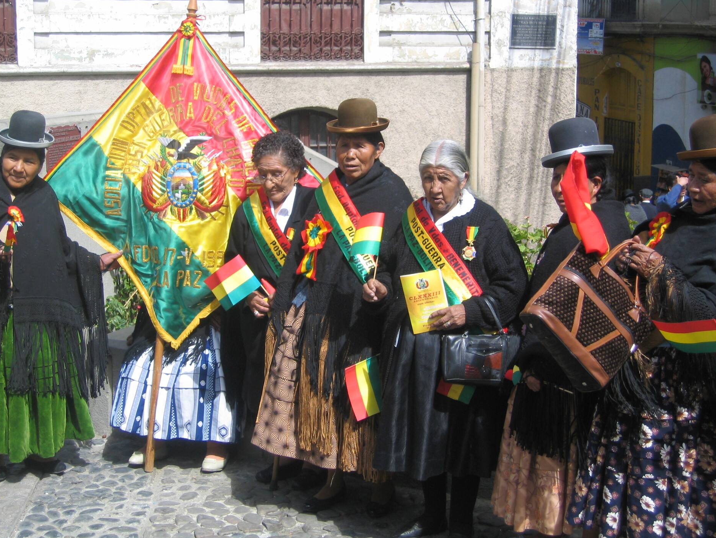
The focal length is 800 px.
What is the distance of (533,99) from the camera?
1028 cm

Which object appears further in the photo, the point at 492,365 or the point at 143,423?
the point at 143,423

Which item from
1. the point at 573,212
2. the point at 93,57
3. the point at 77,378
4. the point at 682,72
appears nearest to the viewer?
the point at 573,212

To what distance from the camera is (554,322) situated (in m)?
2.88

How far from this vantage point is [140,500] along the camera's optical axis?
433cm

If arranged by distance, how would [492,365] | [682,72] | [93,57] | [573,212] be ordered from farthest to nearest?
[682,72] → [93,57] → [492,365] → [573,212]

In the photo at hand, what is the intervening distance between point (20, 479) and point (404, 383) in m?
2.39

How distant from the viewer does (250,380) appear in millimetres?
4490

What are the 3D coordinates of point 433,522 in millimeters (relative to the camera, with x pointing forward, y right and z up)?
(3896, 369, -1240)

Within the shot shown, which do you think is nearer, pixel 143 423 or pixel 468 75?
pixel 143 423

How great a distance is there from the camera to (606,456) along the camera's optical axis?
3166 millimetres

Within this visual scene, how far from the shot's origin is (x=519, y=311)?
364 cm

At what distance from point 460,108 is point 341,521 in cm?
715

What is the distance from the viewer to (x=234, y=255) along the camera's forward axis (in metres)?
4.52

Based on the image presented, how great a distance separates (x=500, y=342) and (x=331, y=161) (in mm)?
3736

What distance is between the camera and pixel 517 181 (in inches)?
416

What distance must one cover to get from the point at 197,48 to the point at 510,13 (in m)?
6.24

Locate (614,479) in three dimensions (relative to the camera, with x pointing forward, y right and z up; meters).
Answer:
(3.12, 1.01, -0.83)

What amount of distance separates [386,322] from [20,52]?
7.51 m

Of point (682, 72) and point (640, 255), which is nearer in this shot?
point (640, 255)

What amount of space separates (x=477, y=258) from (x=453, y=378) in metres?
0.56

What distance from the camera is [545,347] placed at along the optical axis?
300 cm

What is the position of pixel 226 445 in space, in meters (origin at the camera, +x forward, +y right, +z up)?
(4.79, -0.79, -1.06)
